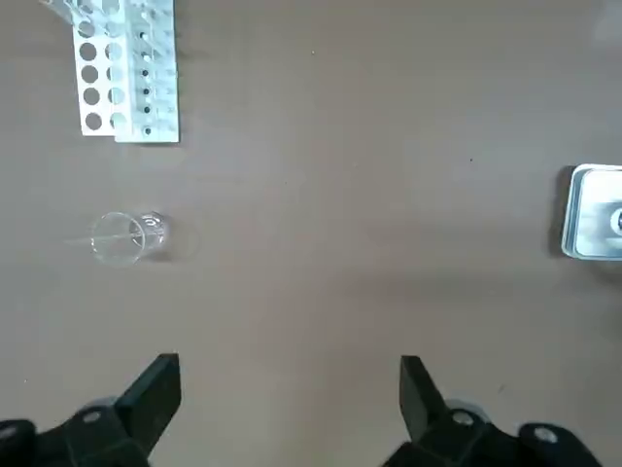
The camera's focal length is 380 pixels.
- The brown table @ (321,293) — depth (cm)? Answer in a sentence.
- From where the picture was taken, the brown table @ (321,293) is about 63.6 cm away.
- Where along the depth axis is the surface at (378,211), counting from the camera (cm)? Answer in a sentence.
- The distance between the lens and the surface at (378,211) is 61.7 cm.
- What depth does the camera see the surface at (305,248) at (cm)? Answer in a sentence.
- From the viewpoint of this photo, the surface at (305,248) is 62.6 cm away.
